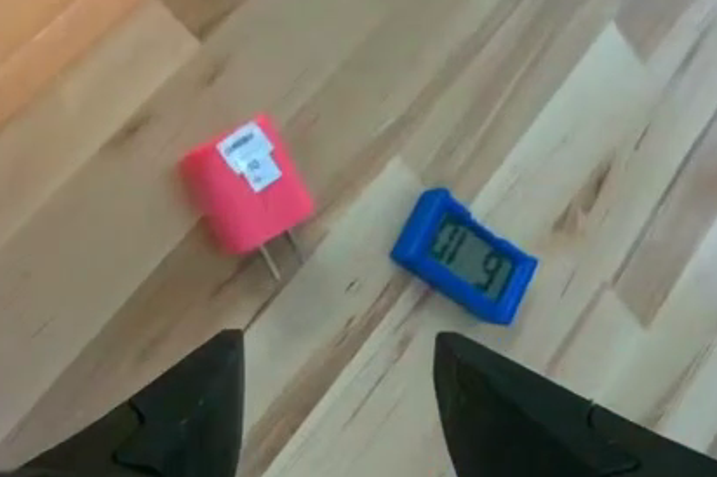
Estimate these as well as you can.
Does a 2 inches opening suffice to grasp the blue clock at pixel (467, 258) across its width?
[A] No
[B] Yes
B
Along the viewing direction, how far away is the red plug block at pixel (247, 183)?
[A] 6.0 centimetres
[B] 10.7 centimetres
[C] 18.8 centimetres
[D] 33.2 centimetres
C
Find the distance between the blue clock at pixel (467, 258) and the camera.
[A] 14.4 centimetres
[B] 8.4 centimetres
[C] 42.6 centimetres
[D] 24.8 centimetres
D
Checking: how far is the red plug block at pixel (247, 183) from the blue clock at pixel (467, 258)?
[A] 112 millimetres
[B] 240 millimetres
A
